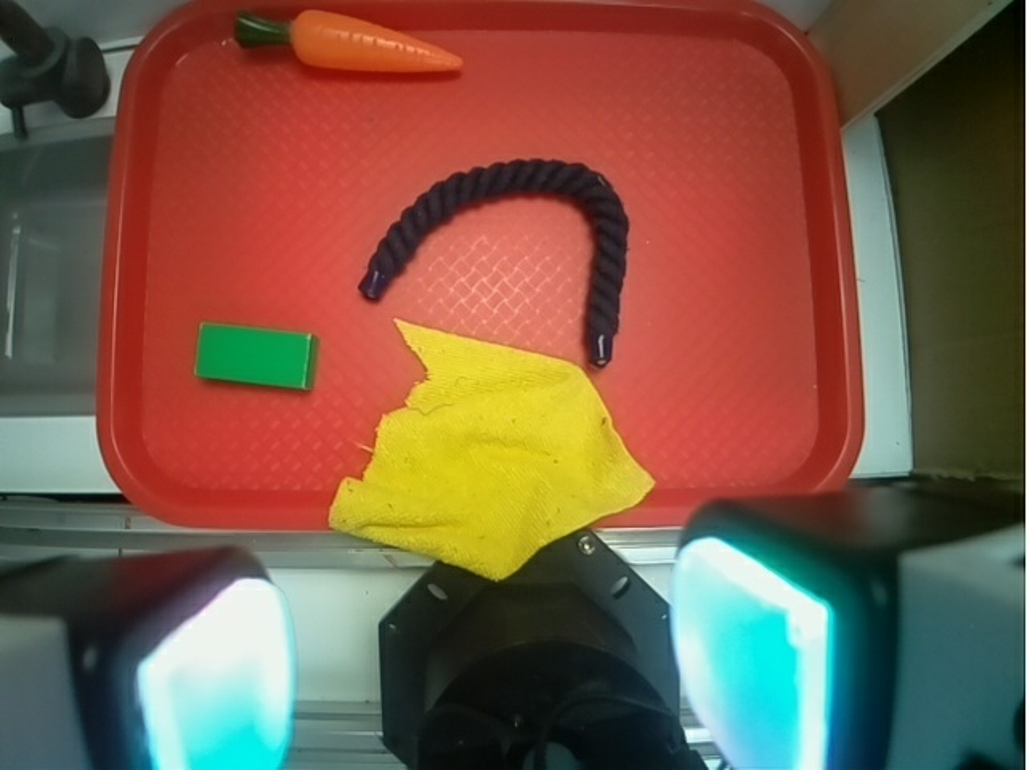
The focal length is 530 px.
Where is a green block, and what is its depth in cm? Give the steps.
Position in the image: (233, 353)
Edge pixels: (198, 350), (315, 362)
Apparent span = √((315 − 198)² + (362 − 350)²) = 118 px
Physical span ≈ 6.1 cm
Distance from the camera = focal length × physical span / apparent span = 530 × 6.1 / 118 = 27.4 cm
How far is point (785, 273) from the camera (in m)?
0.288
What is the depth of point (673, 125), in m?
0.291
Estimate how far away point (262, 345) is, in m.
0.268
